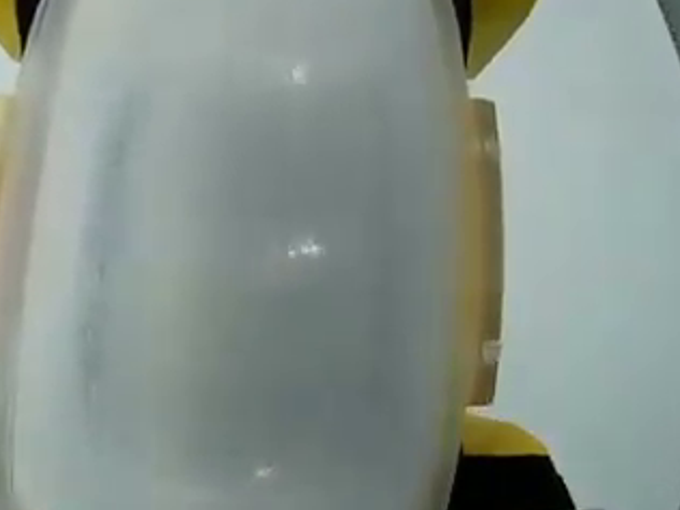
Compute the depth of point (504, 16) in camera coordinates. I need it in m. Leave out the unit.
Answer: 0.087
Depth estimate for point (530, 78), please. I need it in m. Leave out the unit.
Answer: 0.175
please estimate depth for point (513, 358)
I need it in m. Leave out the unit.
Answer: 0.162
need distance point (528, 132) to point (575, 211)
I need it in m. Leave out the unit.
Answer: 0.037
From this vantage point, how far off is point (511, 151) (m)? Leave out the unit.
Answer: 0.170
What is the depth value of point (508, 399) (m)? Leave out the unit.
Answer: 0.160
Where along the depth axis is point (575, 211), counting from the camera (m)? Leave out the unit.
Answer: 0.171
